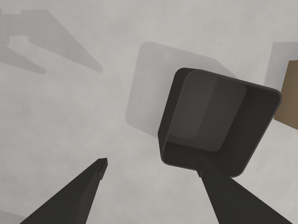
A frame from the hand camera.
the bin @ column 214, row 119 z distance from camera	247 millimetres.
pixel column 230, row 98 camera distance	235 millimetres.
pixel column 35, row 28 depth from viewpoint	205 millimetres.
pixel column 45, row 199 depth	305 millimetres.
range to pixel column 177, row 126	250 millimetres.
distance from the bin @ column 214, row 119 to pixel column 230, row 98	42 millimetres.
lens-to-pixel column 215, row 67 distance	223 millimetres.
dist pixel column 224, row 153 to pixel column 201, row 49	174 millimetres.
